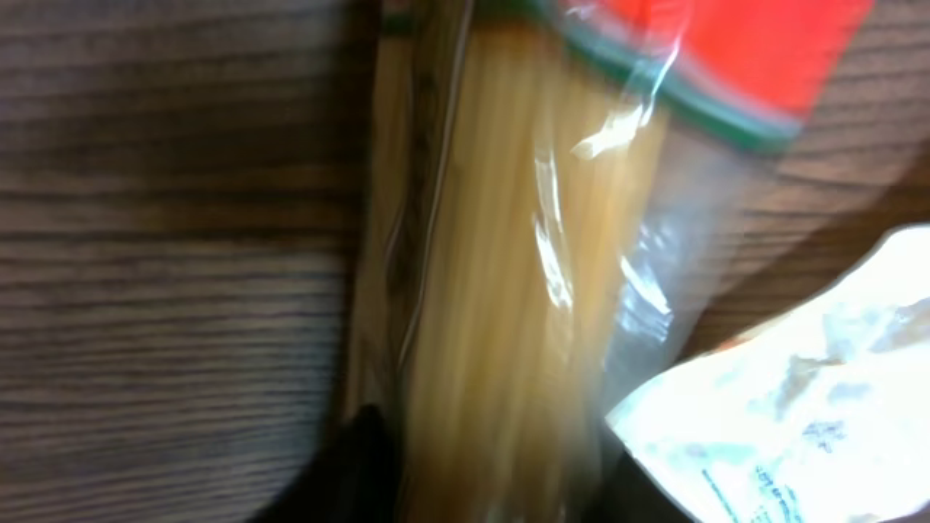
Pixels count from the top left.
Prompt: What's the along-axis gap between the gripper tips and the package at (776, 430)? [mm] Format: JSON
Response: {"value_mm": 50}

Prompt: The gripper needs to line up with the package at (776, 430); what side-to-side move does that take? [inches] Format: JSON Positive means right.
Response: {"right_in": 4.3}

